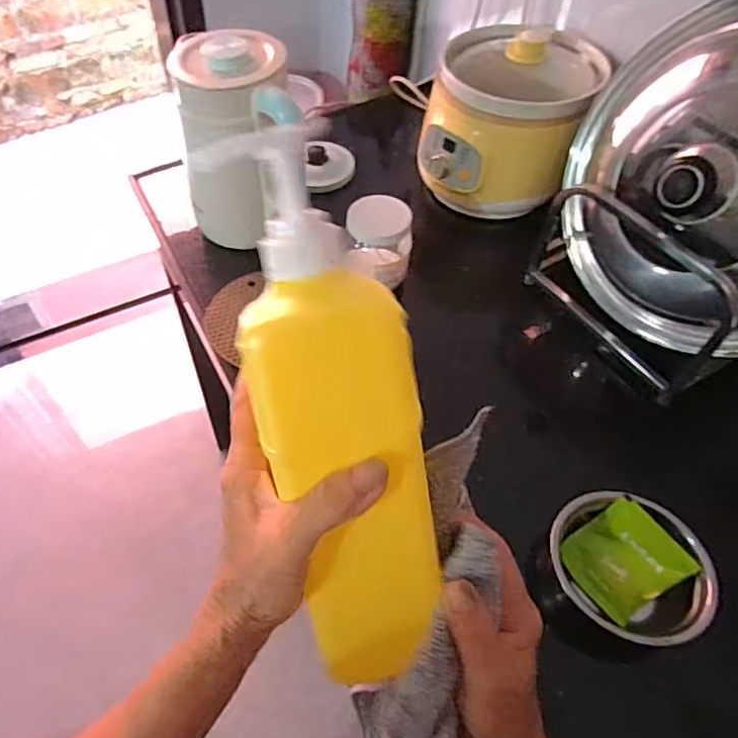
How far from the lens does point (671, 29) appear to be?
2.042ft

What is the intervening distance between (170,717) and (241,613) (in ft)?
0.213

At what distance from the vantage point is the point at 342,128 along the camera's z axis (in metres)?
1.230

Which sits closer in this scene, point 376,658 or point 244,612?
point 244,612

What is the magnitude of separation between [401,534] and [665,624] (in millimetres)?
341

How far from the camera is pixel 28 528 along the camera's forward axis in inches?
47.99

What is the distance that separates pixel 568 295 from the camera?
2.455ft

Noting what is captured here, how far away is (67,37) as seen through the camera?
2.231 m

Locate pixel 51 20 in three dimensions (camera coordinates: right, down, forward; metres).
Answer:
(-1.288, -1.398, 2.172)

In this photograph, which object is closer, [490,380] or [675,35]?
[675,35]

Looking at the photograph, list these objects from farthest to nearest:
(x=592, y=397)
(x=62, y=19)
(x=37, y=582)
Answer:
(x=62, y=19), (x=37, y=582), (x=592, y=397)

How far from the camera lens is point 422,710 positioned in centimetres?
29.2

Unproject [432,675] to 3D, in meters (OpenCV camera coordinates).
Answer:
(0.030, 0.156, 0.290)

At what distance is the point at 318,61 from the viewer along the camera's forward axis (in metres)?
1.413

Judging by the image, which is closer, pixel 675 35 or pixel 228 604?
pixel 228 604

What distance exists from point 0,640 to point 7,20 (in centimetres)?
228.1

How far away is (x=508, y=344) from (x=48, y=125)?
8.057ft

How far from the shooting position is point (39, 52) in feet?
7.310

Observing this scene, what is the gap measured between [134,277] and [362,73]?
129.4 cm

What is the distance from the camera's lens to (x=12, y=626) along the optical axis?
1152mm

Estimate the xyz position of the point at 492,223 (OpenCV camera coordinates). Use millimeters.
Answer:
(159, -194, 812)

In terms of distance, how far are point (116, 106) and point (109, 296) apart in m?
1.066

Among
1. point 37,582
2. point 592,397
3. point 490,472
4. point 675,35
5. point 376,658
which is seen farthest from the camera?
point 37,582
